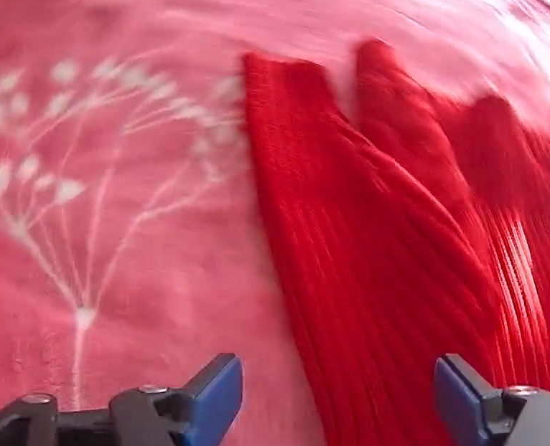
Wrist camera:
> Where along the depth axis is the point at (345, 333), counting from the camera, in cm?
22.1 centimetres
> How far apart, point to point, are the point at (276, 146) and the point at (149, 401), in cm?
20.9 centimetres
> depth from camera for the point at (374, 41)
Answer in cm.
37.1 centimetres
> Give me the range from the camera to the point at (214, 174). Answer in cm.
28.0 centimetres
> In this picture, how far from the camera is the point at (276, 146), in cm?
29.0 centimetres
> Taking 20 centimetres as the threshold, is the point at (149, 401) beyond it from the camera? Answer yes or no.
no
